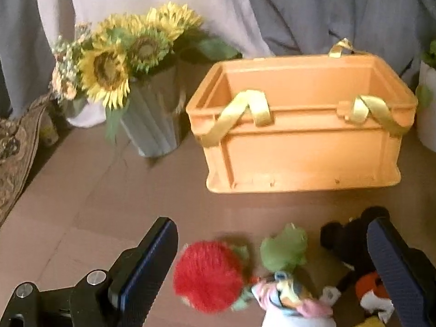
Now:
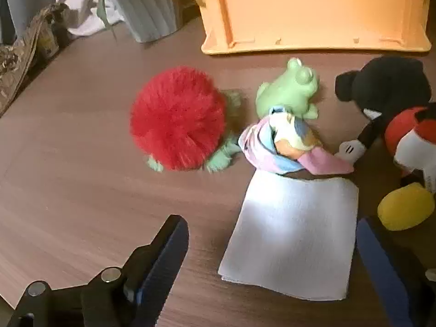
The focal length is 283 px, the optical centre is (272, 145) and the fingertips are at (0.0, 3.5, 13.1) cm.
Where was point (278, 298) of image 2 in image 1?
out of view
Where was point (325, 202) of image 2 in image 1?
out of view
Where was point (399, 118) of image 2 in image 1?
[365, 278]
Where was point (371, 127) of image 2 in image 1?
[346, 279]
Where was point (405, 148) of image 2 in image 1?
[367, 299]
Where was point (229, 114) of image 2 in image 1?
[242, 266]
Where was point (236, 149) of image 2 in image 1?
[251, 296]
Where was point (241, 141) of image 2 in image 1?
[255, 292]
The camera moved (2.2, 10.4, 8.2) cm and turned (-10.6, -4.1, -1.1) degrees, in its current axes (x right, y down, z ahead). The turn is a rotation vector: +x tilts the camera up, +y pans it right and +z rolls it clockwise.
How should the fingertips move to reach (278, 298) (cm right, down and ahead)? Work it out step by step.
In image 1: out of view, so can't triangulate
Depth ≈ 14.2 cm
Right of the camera ≈ 0.4 cm
Down from the camera ≈ 8.6 cm
From the fingertips = (right, down, depth) - fingertips = (0.4, 8.6, 14.2) - (0.0, 3.5, 13.1) = (0.4, 5.1, 1.1) cm
Is that point where the fingertips would close? no
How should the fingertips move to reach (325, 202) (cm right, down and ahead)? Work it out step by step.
In image 1: out of view, so can't triangulate
Depth ≈ 17.3 cm
Right of the camera ≈ 3.4 cm
Down from the camera ≈ 3.6 cm
From the fingertips = (right, down, depth) - fingertips = (3.4, 3.6, 17.3) - (0.0, 3.5, 13.1) = (3.4, 0.1, 4.2) cm
Is that point where the fingertips would close? no
